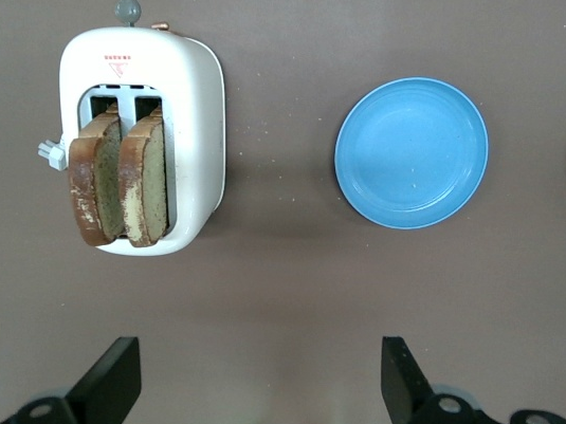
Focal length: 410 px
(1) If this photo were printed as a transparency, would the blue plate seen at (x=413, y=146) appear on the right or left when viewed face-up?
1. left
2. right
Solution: 2
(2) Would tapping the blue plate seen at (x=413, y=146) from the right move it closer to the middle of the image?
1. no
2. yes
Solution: 2
